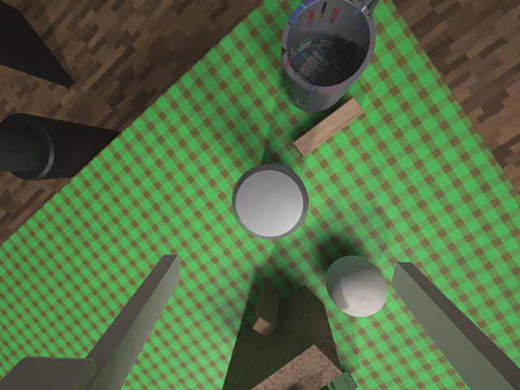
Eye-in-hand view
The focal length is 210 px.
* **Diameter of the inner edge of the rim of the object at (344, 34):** 7 cm
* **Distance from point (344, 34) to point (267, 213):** 19 cm
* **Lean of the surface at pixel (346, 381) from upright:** 0°
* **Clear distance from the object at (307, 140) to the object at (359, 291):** 13 cm
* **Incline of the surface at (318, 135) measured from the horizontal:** 0°
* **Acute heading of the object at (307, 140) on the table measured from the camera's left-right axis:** 37°
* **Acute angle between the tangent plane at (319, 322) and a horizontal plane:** 90°
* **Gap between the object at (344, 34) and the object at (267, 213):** 7 cm
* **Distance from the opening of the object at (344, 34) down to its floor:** 7 cm
